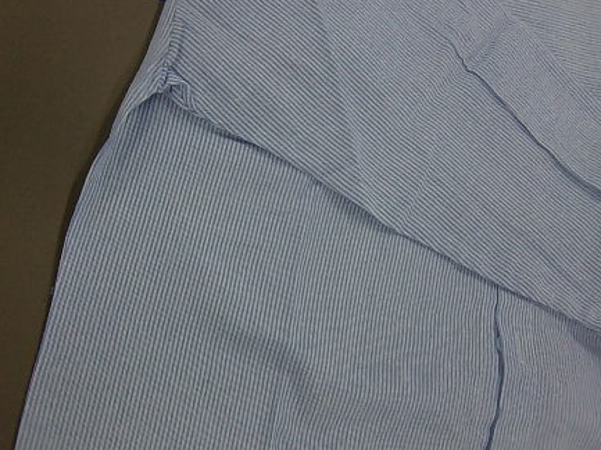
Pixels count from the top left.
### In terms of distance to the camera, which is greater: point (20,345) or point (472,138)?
point (472,138)

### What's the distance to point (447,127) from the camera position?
42 cm

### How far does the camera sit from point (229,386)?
36 cm

